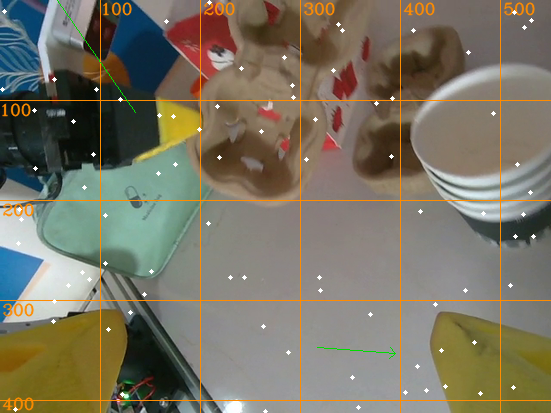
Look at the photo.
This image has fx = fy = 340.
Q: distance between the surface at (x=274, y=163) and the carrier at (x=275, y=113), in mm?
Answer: ~44 millimeters
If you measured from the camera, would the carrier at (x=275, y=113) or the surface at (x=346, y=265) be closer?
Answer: the carrier at (x=275, y=113)
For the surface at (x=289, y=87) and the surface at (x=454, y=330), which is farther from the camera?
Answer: the surface at (x=289, y=87)
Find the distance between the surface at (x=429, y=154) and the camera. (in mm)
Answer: ~228 millimeters
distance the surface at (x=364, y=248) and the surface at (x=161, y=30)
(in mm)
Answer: ~620 millimeters
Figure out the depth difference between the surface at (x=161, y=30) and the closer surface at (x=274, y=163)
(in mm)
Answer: ~403 millimeters
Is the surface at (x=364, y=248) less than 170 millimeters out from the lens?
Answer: nope
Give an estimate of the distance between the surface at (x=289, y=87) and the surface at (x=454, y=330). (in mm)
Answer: ~224 millimeters
